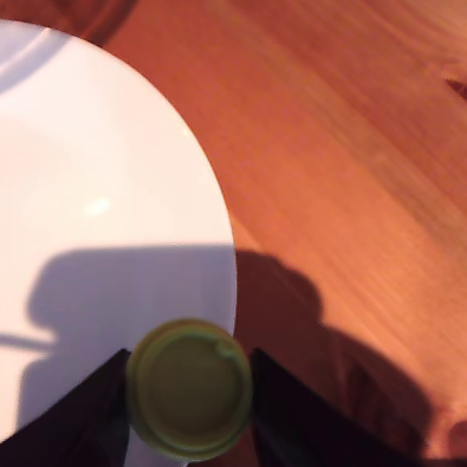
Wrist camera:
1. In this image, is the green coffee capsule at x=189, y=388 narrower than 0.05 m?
yes
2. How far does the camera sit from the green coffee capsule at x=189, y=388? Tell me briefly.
Roughly 0.116 m from the viewpoint.
